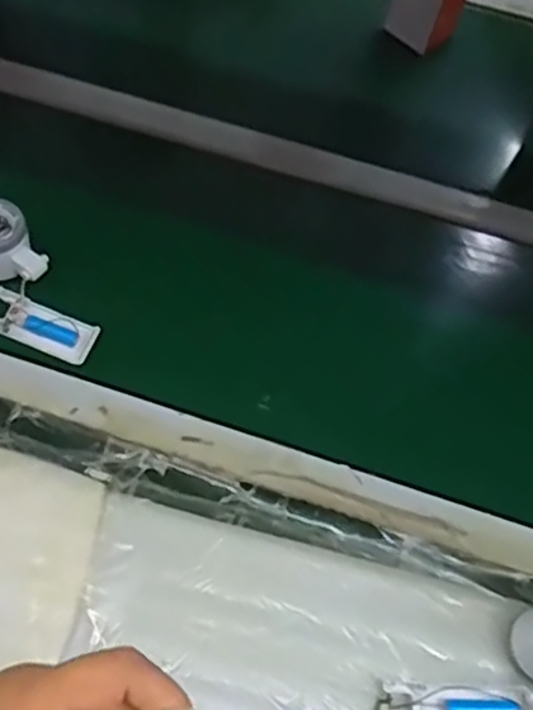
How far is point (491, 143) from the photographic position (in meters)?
0.961

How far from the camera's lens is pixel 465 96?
0.961 m

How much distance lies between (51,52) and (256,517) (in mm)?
877

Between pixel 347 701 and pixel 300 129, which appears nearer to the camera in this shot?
pixel 347 701

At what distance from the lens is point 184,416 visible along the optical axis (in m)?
0.659

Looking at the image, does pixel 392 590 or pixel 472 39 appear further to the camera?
pixel 472 39

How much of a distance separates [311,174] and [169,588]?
1.557ft

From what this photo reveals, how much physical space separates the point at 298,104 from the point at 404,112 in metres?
0.129

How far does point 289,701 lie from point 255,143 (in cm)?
57.4

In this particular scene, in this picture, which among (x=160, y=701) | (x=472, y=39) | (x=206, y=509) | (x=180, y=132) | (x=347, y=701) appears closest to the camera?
(x=160, y=701)

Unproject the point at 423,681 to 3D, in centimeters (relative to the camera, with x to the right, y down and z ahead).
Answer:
(11.6, 24.4, 55.5)

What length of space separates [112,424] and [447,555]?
29.9cm

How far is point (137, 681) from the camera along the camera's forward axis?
26.8 cm

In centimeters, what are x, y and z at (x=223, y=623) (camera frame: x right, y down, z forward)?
(-3.2, 20.6, 56.1)

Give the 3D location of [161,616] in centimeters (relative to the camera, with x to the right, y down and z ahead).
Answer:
(-8.0, 20.2, 55.9)

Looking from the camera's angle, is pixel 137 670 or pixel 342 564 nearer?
pixel 137 670

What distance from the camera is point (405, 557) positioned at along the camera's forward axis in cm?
60.8

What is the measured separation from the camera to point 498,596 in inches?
23.75

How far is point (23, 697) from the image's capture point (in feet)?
0.819

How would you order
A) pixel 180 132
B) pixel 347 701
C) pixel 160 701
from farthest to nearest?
1. pixel 180 132
2. pixel 347 701
3. pixel 160 701

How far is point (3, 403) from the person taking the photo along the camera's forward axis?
632 mm

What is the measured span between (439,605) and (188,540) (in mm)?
202

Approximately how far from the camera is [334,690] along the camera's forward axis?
1.799ft
